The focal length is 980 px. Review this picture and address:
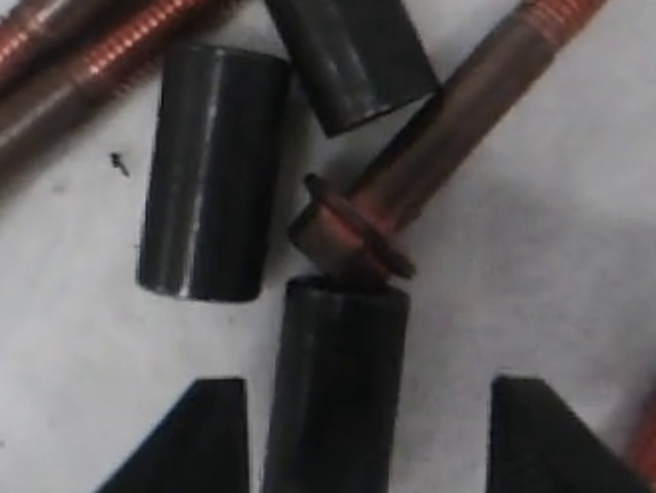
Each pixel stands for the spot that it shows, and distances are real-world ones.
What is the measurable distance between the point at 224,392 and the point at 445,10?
6.8 cm

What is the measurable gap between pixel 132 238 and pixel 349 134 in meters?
0.036

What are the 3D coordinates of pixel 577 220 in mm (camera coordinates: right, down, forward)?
(37, -4, 147)

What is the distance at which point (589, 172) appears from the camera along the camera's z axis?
14.6 cm

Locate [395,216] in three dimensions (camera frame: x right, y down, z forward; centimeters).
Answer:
(0.9, -0.4, 13.6)

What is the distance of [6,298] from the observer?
0.482ft

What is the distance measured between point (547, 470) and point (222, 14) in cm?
8.4

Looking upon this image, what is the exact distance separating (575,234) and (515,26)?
3.2 cm

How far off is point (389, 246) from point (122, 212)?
1.59 inches

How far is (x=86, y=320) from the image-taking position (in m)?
0.147

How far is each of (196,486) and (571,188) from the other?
3.12 inches

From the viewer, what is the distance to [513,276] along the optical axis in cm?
14.7

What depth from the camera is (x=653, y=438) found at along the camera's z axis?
0.143 metres

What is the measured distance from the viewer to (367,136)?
146 millimetres

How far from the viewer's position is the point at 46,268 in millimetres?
147

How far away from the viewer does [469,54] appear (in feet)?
0.464

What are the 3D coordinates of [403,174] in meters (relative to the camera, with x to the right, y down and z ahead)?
(0.011, -0.010, 0.137)

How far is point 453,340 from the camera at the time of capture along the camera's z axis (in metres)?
0.148
